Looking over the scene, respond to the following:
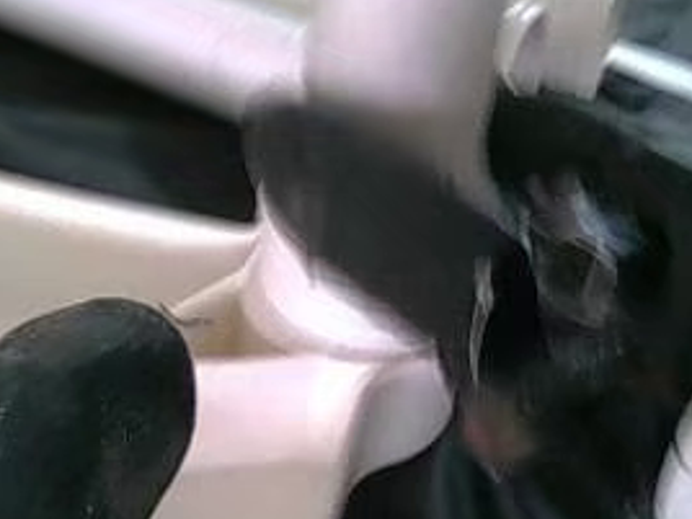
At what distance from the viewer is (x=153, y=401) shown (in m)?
0.091

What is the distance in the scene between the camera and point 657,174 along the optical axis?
5.98 inches

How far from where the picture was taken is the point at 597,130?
0.160 m

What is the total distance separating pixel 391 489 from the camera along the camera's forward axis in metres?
0.240

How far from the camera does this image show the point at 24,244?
0.284 meters

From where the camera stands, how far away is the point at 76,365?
80mm
